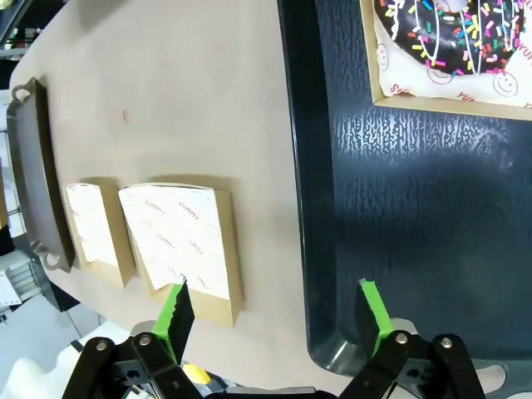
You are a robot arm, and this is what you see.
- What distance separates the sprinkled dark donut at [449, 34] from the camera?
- around 4.6 in
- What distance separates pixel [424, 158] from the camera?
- around 7.1 in
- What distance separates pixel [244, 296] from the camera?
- around 12.0 in
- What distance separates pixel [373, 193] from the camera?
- around 8.1 in
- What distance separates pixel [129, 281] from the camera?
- around 14.9 in
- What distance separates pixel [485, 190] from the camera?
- around 6.4 in
